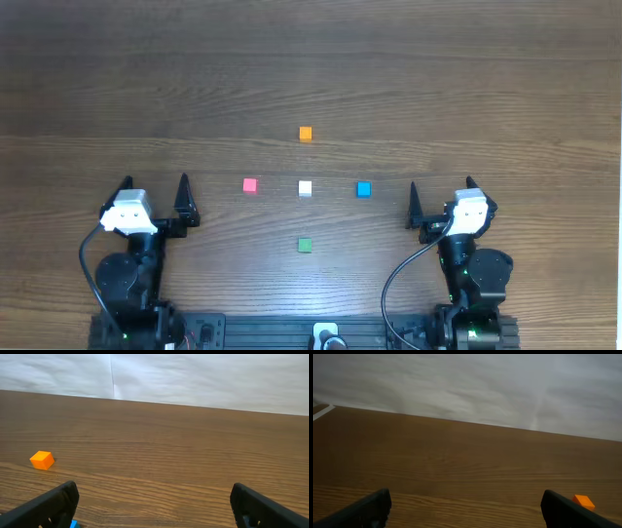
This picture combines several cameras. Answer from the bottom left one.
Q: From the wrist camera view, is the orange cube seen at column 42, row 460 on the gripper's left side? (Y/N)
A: Y.
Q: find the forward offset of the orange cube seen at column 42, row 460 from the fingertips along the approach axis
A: 6.9 in.
